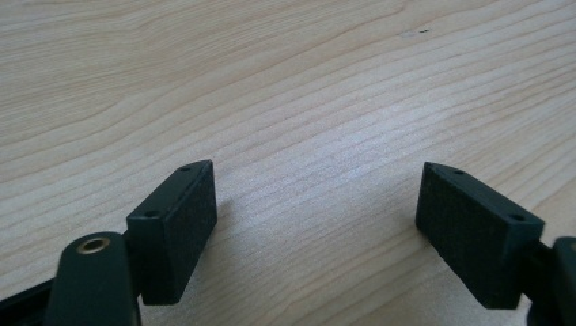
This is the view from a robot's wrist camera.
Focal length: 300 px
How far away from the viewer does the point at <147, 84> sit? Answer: 13.8 cm
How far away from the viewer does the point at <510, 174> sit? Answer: 11.7 cm
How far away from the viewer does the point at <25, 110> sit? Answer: 13.1 cm
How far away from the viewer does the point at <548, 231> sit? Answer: 10.6 cm
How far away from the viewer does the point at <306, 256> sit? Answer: 10.3 cm
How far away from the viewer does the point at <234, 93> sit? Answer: 13.6 cm
